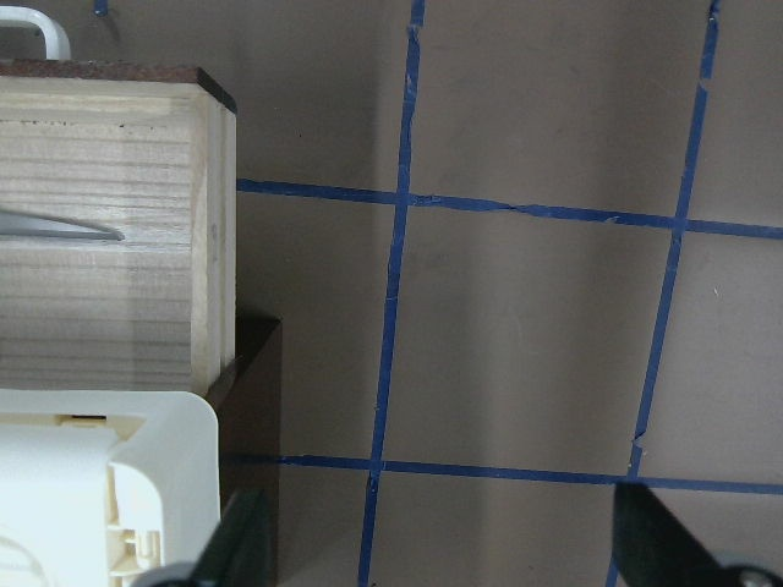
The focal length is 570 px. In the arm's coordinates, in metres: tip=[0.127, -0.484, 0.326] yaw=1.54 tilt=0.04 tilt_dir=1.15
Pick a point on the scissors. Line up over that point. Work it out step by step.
Scissors: at (15, 223)
Spot straight below the gripper: (394, 312)
Error right in the picture ~ -0.235 m
Error up in the picture ~ 0.082 m
Picture right, in the arm's axes = (cos(yaw), sin(yaw)) = (cos(1.54), sin(1.54)) = (0.031, 1.000)
Picture up, in the arm's axes = (-sin(yaw), cos(yaw)) = (-1.000, 0.031)
Move = error right * picture right + error up * picture up = -0.235 * (0.031, 1.000) + 0.082 * (-1.000, 0.031) = (-0.089, -0.232) m
New position = tip + move = (0.127, -0.484) + (-0.089, -0.232) = (0.038, -0.716) m
Distance to move = sqrt((-0.089)**2 + (-0.232)**2) = 0.248 m
Lined up to begin with (within 0.02 m)? 0.248 >= 0.02, so no
